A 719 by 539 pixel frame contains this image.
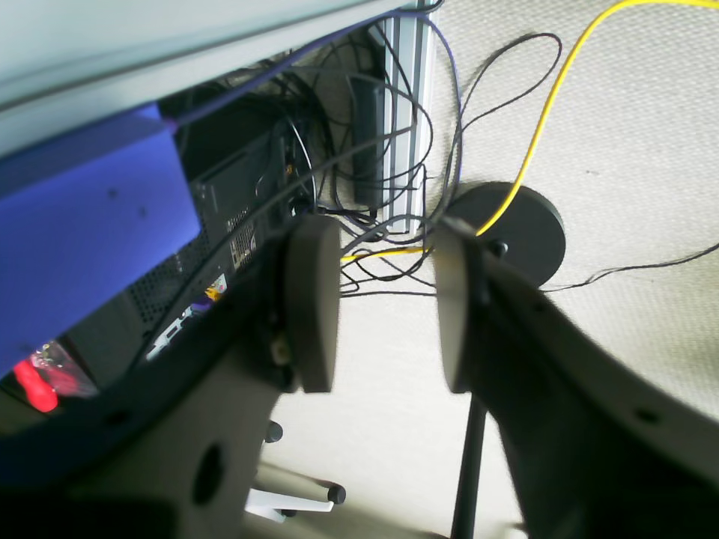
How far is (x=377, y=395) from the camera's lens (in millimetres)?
1038

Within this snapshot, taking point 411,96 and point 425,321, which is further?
point 425,321

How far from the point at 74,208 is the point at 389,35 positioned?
1.626 ft

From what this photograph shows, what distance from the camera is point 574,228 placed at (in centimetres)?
62.3

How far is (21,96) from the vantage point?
111 millimetres

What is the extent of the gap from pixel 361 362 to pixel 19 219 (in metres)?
0.912

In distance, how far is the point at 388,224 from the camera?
0.676 meters

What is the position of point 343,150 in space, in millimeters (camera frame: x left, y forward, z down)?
(24, 652, -188)

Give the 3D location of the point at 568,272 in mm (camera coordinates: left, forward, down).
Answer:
(-352, 670, 6)

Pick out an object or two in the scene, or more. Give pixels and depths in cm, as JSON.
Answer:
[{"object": "blue panel", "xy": [33, 247], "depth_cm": 10.5}]

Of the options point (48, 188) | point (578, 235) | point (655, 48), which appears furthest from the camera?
point (578, 235)

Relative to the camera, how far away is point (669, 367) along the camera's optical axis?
71.6 cm

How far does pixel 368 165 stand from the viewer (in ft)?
2.027

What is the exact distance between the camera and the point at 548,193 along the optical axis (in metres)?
0.603

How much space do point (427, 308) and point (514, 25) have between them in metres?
0.506

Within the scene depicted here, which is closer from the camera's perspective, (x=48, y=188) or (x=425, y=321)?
(x=48, y=188)

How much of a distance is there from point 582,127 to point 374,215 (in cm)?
32.6

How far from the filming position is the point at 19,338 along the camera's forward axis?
10.6cm
